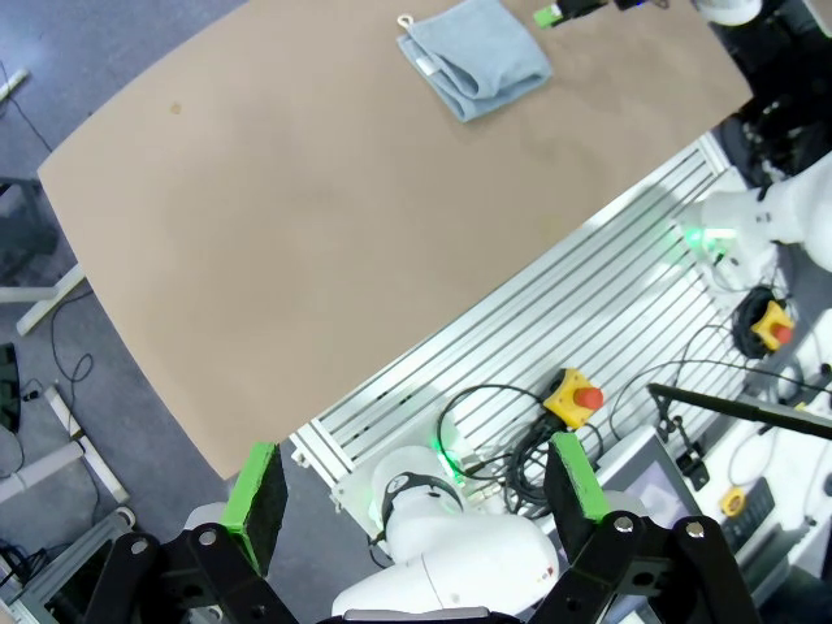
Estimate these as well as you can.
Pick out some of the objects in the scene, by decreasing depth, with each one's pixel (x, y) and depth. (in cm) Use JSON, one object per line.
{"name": "computer monitor", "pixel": [641, 467], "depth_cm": 78.8}
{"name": "blue cloth", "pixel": [476, 55], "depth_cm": 63.8}

